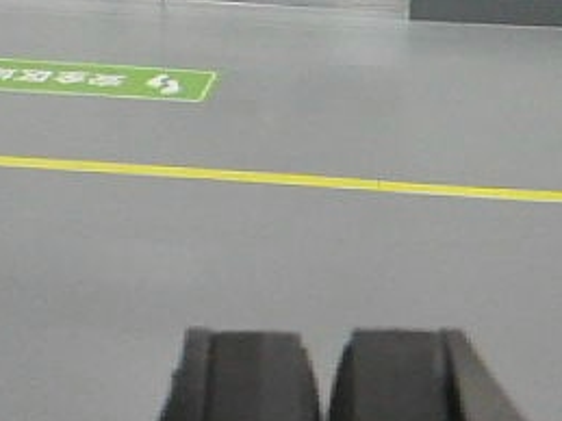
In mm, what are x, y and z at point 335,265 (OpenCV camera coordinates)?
(106, 106, 2066)

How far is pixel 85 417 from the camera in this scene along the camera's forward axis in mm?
1637

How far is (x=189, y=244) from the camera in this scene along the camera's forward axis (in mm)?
2140

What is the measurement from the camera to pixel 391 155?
2562 millimetres

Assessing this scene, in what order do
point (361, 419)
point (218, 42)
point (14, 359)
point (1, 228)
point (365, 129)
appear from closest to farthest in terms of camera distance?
point (361, 419) < point (14, 359) < point (1, 228) < point (365, 129) < point (218, 42)

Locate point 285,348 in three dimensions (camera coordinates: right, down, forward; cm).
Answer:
(0.1, 1.5, 12.3)

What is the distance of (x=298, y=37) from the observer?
343.0cm

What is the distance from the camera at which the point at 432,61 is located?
3.22 meters

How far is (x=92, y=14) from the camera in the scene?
11.982 feet

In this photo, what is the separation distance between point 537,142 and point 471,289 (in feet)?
2.57

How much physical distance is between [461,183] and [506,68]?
35.24 inches

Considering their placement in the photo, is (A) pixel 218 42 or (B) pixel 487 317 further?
(A) pixel 218 42

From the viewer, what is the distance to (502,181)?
2440 mm

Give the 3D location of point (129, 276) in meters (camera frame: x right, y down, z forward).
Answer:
(-0.279, 0.121, 2.014)

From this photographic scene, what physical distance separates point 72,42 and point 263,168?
113.9 centimetres

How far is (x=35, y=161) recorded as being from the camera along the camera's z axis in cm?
250.8

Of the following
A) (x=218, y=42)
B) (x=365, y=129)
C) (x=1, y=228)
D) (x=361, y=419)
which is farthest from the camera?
(x=218, y=42)

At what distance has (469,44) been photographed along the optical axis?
339.2cm

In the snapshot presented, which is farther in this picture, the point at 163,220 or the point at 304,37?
the point at 304,37

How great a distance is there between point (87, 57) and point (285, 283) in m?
1.47

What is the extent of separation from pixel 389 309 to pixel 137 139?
95.2 centimetres

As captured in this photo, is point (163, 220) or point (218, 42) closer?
point (163, 220)

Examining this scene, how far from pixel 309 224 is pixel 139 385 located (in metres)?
0.63
